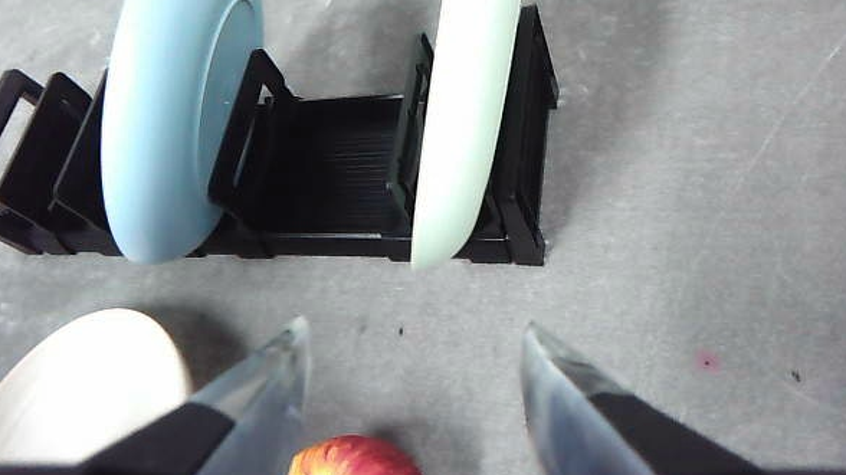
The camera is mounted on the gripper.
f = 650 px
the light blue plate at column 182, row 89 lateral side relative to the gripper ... left
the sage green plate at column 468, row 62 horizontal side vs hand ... right
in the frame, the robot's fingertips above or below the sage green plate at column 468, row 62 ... below
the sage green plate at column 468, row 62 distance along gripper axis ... 0.116 metres
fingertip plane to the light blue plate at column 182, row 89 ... 0.188 metres
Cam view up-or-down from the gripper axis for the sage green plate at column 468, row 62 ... up
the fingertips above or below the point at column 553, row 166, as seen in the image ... below
